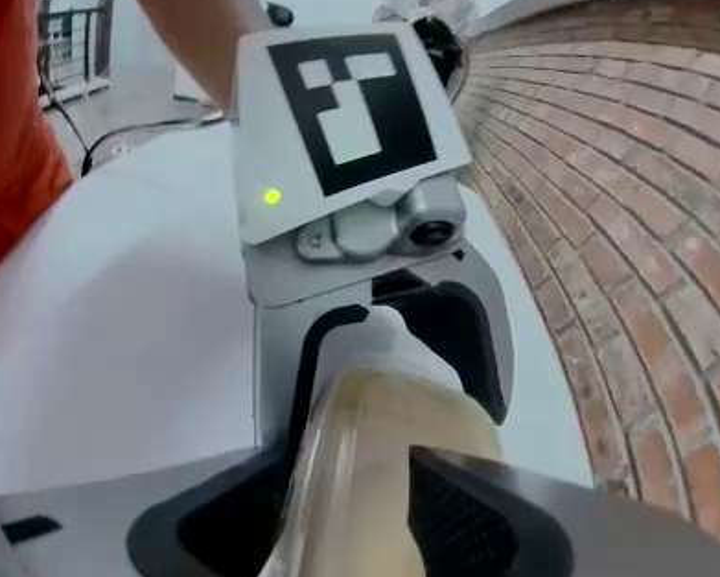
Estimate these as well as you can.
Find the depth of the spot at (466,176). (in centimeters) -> 111.8 centimeters
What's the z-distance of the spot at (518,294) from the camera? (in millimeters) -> 392 millimeters
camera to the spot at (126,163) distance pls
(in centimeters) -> 27.5 centimeters
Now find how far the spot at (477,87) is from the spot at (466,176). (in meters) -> 0.736 meters
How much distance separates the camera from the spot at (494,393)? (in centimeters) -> 15.1 centimeters
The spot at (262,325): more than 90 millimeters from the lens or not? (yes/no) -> yes
